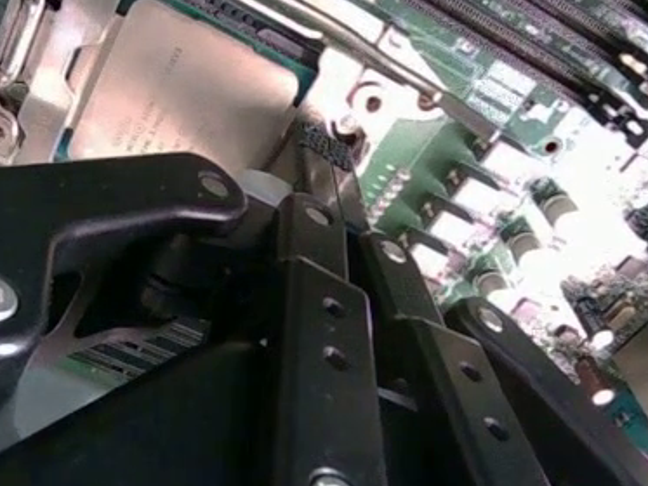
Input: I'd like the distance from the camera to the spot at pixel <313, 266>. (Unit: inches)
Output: 4.1 inches
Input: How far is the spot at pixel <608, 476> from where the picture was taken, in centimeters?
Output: 10.0 centimeters
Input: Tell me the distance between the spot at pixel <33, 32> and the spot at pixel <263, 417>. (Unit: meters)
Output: 0.101 meters
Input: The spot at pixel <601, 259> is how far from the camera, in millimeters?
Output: 184 millimeters
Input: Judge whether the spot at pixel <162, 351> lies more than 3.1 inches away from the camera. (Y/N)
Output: Y
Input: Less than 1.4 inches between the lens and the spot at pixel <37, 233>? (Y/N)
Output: N
